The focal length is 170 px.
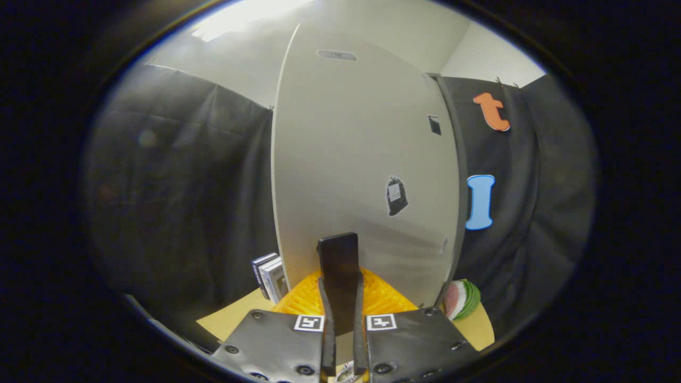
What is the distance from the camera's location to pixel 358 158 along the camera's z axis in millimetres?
151

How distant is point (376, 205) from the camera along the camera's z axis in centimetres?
16.0

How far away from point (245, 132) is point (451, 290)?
4.080 ft

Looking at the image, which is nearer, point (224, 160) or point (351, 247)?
point (351, 247)

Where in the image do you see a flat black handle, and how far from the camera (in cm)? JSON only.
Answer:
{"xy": [339, 255], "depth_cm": 12.4}

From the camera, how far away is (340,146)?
0.14 metres

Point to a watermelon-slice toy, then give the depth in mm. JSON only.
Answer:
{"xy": [461, 299], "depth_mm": 318}

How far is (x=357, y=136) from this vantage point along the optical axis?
0.15m

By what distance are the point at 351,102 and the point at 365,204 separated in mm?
113

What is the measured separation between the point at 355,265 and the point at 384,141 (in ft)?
0.43

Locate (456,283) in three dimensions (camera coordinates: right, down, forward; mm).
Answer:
(352, 309, 406)

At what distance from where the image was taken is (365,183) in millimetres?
154

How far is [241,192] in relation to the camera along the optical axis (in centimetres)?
81.0

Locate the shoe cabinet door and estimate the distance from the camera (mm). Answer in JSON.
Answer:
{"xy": [362, 159], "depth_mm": 152}

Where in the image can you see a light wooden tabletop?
[233, 316]

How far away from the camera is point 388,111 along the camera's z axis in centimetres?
16.1

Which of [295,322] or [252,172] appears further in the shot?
[252,172]

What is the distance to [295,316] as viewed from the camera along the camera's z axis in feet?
0.22

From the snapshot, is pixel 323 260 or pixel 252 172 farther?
pixel 252 172

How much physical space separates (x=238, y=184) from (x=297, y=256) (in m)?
0.86

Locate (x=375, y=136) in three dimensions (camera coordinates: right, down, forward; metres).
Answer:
(0.030, -0.068, 0.157)

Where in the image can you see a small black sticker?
[397, 196]
